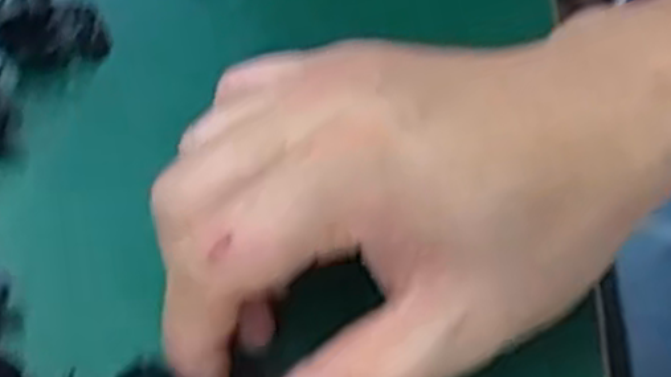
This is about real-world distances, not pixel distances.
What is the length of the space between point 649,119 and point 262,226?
0.108m

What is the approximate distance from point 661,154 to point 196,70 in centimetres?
16.7

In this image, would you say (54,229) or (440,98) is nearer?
(440,98)

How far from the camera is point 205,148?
293 millimetres

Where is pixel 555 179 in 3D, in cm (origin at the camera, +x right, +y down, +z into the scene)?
(5.4, -0.3, 27.0)

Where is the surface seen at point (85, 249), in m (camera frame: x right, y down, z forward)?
(-0.079, 0.019, 0.324)

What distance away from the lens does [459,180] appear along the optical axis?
0.264m

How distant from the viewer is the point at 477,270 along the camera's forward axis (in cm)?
27.0

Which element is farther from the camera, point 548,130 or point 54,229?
point 54,229

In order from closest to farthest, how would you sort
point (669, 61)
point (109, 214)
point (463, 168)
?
point (463, 168)
point (669, 61)
point (109, 214)

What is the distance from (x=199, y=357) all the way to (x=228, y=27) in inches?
5.98

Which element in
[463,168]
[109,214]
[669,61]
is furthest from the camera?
[109,214]

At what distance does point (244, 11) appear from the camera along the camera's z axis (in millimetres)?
388

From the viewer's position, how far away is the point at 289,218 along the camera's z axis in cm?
25.9

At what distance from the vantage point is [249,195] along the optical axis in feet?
0.868

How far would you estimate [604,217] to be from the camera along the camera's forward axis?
27.9 cm

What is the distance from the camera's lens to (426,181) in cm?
26.3

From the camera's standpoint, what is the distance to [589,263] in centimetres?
28.3

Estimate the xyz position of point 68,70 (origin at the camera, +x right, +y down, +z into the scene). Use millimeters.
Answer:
(-92, -41, 351)

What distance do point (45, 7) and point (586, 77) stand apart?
183 mm

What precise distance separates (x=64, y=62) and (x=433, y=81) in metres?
0.138

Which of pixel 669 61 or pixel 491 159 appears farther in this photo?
pixel 669 61
